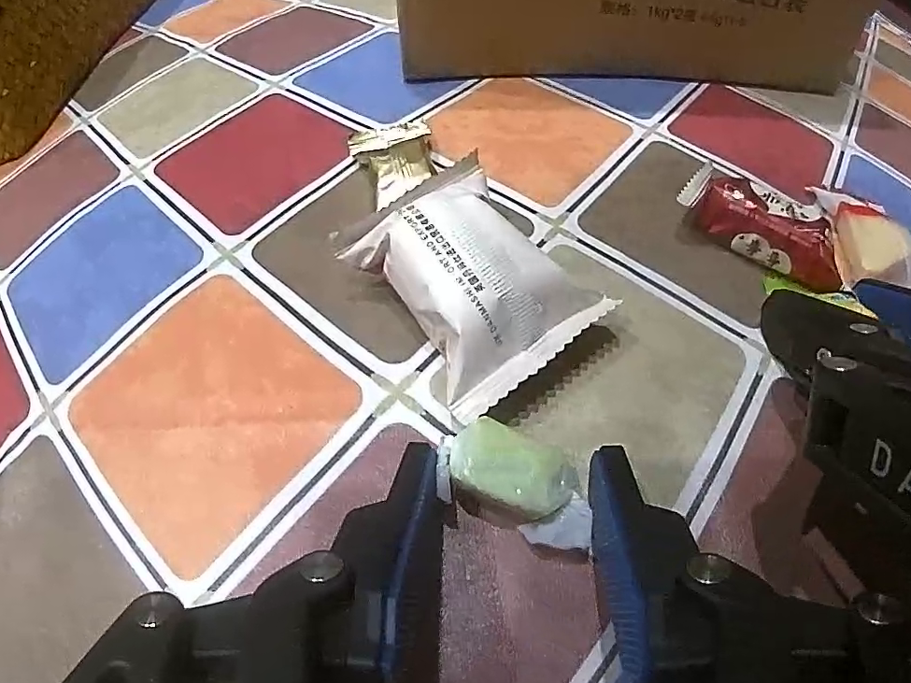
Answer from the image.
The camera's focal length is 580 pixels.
> To slide the red snack at (756, 222) horizontally in the image until it touches the gold-wrapped snack at (398, 159), which way does the red snack at (756, 222) move, right or left?
Left.
> A mislabeled point sits on the white packet at (491, 302) although it was supposed to mark the red snack at (756, 222). Is the mistake an offset to the right or left?
Left.
> If paint floods the photo upward from the bottom, does the white packet at (491, 302) stay clear of it longer than the pale green candy at (512, 471)?
Yes.
